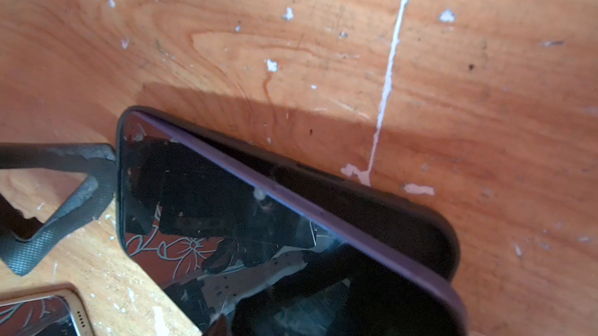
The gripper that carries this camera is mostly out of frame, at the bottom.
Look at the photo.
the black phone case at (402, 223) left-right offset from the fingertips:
3.3 cm right
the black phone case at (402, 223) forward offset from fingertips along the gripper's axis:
1.7 cm
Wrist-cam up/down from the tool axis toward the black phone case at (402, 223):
up
